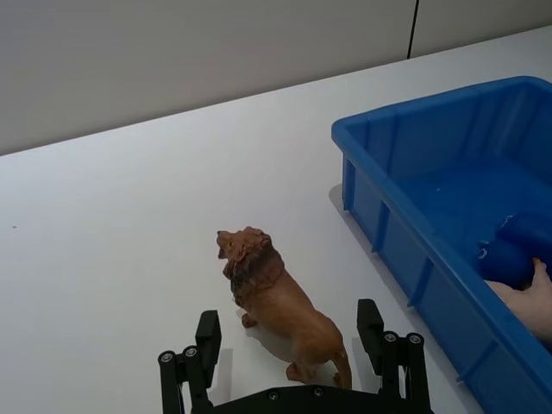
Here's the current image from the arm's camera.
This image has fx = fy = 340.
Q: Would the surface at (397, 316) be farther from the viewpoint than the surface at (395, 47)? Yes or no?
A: no
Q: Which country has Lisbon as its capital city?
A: Lisbon is the capital city of Portugal.
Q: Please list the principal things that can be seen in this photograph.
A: The photograph shows a brown toy lion, a blue plastic bin holding a dark blue object and a pinkish object, a white surface, a pale wall and a black gripper.
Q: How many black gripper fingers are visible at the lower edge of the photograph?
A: Two black gripper fingers are visible.
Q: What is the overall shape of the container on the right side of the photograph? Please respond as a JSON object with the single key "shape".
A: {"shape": "rectangular"}
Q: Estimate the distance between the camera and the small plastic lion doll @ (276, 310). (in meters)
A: Around 0.156 m.
